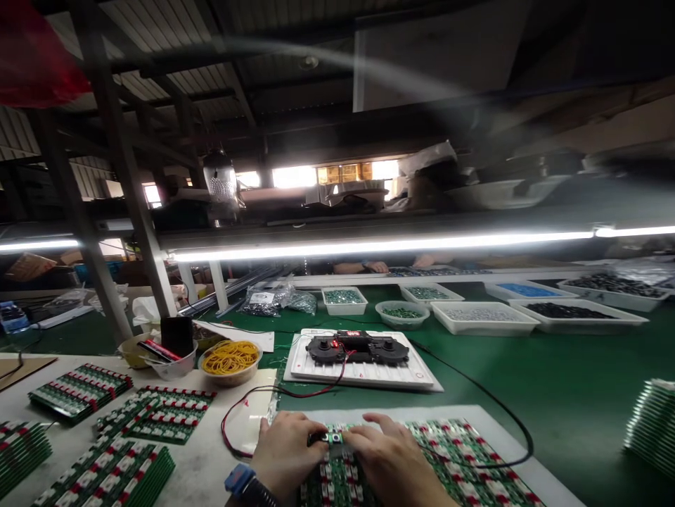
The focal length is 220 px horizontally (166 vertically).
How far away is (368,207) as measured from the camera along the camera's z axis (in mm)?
533

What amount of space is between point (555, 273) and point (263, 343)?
116.8 centimetres

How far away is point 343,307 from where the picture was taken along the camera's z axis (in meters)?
0.805

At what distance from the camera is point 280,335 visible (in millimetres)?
648

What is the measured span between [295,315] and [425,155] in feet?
2.424

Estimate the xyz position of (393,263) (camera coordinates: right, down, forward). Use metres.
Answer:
(0.291, 0.073, 1.333)

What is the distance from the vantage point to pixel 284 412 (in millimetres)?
329

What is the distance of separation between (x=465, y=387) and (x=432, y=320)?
27.8 centimetres

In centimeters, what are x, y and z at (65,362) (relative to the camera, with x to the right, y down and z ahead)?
(-71.2, 39.0, 42.1)

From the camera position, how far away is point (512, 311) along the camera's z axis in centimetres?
78.9

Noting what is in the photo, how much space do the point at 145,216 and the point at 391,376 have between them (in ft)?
2.294

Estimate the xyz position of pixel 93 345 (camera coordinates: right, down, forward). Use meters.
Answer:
(-0.778, 0.398, 0.536)

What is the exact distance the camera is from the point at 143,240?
419 mm

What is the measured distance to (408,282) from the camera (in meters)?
1.052

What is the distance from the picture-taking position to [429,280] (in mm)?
1064

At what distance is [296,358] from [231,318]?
37.8 centimetres

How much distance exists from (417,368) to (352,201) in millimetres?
499

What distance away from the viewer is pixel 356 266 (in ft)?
4.340
